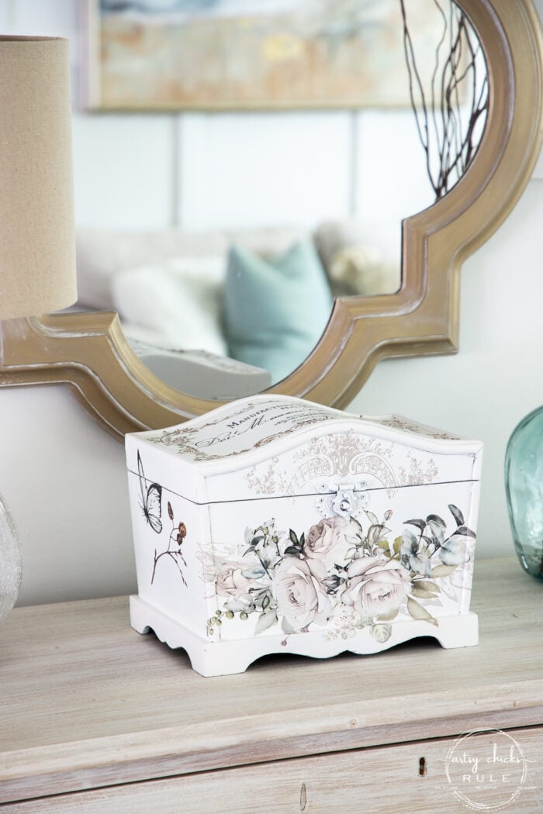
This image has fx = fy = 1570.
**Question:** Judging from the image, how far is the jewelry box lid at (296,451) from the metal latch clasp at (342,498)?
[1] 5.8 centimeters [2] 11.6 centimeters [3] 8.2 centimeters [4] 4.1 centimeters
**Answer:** 1

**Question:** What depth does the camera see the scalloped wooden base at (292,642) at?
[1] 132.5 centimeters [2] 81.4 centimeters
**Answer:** 1

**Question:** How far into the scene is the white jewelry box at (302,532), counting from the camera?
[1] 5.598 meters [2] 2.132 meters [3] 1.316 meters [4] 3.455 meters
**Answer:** 3

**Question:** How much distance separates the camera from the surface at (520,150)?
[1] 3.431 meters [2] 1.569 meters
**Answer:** 2

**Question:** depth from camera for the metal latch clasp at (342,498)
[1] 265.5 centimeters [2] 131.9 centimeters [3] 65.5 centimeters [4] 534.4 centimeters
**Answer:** 2

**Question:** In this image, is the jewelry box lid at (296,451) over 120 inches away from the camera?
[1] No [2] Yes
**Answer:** 1

